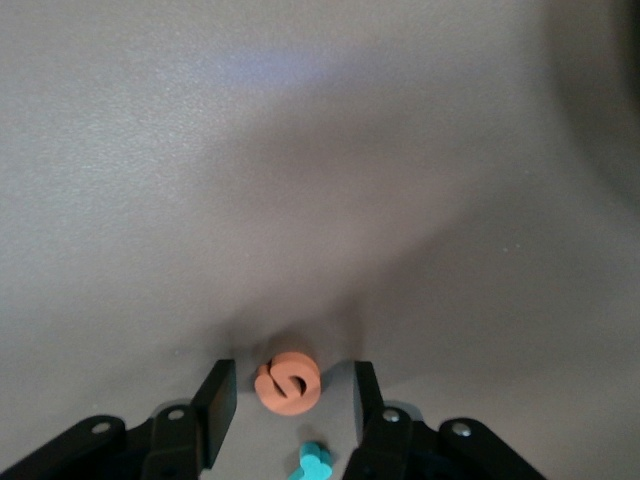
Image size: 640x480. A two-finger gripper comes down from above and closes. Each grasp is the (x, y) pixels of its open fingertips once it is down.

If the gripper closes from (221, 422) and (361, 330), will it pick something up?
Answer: Yes

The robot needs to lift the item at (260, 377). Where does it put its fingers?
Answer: [[230, 373], [344, 381]]

